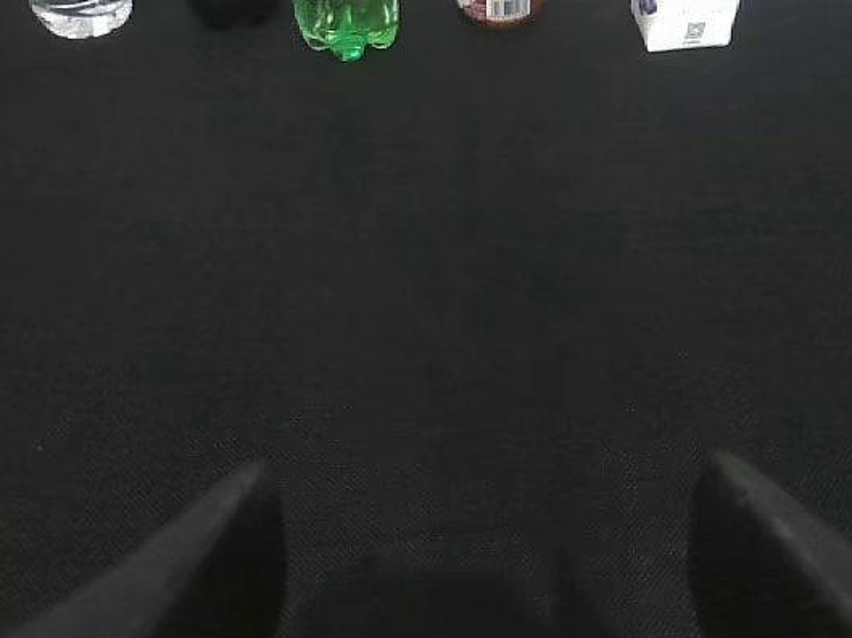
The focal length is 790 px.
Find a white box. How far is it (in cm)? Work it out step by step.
Location: (674, 24)
Opposite edges: (640, 25), (732, 25)
Size in pixels = 732 - 640 = 92 px
Actual size ~ 5.1 cm
Distance from the camera = focal length * actual size / size in pixels = 790 * 5.1 / 92 = 43.8 cm
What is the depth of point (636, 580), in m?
0.27
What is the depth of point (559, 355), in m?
0.33
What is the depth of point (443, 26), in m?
0.47
